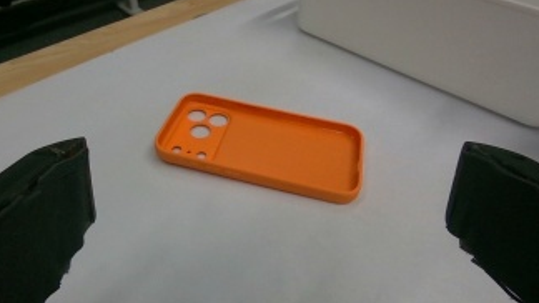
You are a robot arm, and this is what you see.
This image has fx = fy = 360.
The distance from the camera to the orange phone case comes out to 28.2 cm.
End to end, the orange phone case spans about 15.6 cm.
